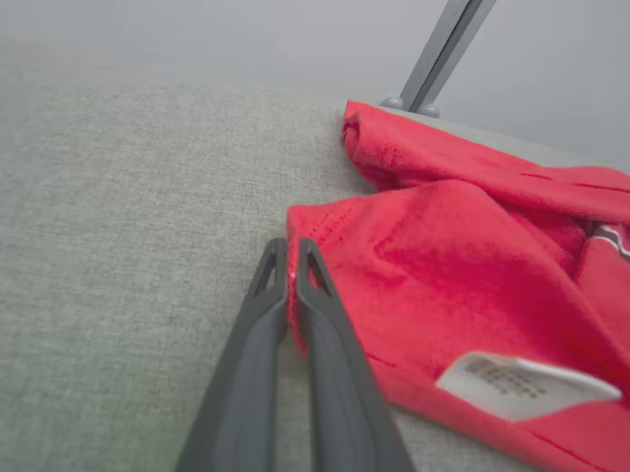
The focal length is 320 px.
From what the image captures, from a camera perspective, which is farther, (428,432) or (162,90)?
(162,90)

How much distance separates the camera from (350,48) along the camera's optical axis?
0.48 meters

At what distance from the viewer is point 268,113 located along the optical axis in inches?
8.04

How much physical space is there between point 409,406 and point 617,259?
0.385 feet

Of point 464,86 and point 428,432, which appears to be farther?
point 464,86

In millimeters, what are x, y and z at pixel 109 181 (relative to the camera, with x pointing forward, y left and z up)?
(136, 90, 24)

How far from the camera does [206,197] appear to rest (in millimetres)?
143

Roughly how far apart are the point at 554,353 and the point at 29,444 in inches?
6.50

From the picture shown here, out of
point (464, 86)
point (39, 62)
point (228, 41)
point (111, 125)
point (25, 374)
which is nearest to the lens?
point (25, 374)

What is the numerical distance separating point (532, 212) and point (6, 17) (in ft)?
2.27

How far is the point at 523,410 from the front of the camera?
4.21 inches

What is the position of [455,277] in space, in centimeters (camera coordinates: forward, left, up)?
(12.2, -5.2, -1.5)

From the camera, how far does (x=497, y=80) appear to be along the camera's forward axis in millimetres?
528

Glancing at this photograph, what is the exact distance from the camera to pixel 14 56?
0.19m

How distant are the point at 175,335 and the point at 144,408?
0.071 feet

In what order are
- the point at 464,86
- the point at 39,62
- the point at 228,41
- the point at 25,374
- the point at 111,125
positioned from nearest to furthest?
the point at 25,374 < the point at 111,125 < the point at 39,62 < the point at 228,41 < the point at 464,86

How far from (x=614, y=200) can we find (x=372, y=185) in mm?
133

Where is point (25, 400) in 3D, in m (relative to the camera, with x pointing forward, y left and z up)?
(0.084, 0.080, -0.046)

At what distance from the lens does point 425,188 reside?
0.13 metres

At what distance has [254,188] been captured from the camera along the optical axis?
6.08 inches

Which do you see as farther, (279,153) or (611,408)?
(279,153)

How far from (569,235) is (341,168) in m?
0.12

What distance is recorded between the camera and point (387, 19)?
448 millimetres
